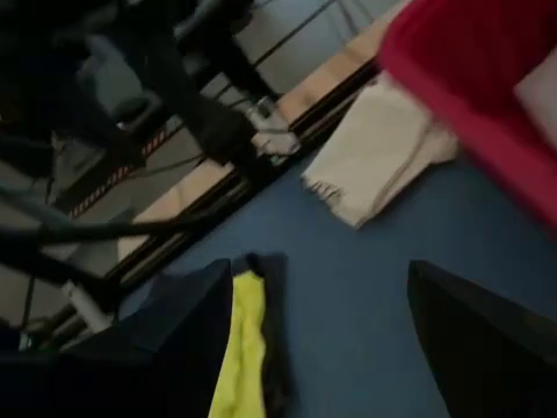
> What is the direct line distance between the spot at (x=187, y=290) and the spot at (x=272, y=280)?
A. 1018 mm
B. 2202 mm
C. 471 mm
C.
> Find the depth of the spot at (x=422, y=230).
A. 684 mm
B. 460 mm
B.
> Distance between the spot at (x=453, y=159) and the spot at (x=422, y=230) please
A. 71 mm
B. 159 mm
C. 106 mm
C.
